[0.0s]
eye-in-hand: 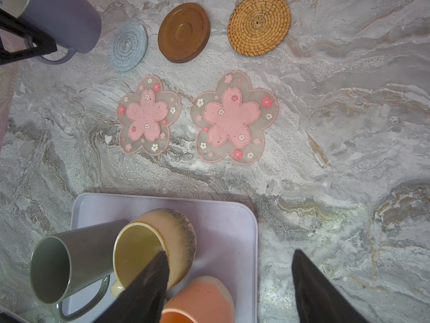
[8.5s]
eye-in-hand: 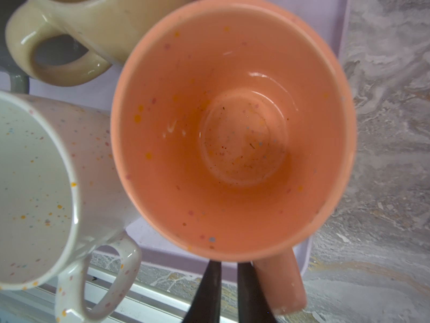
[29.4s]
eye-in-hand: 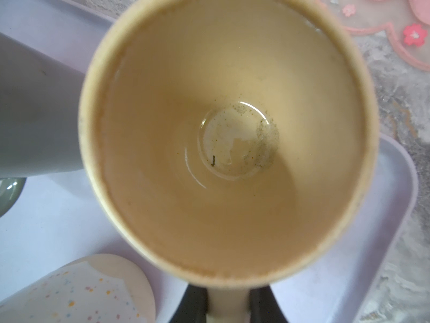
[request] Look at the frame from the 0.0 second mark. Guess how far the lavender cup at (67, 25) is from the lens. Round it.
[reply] About 11 inches
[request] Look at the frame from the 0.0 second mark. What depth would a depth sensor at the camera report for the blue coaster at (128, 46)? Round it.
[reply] About 16 inches
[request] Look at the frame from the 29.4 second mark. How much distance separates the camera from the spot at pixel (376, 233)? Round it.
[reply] About 5 inches
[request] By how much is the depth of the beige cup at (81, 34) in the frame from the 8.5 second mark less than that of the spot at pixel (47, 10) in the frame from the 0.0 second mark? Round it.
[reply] 6 inches
